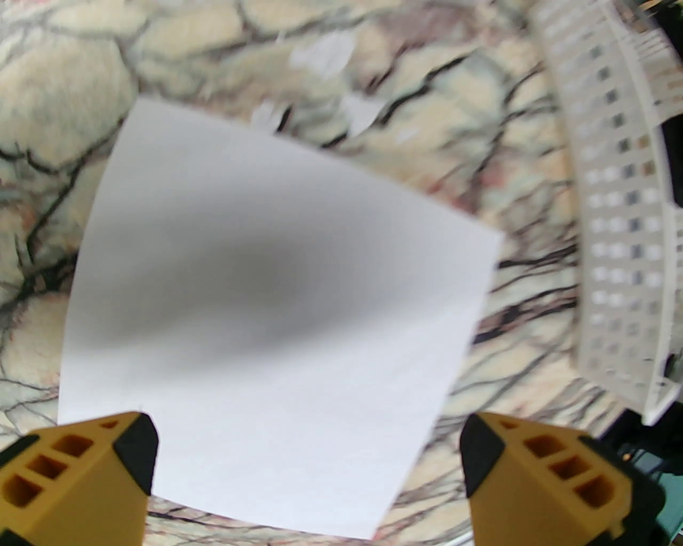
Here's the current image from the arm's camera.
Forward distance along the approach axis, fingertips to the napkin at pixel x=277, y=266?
77 mm.

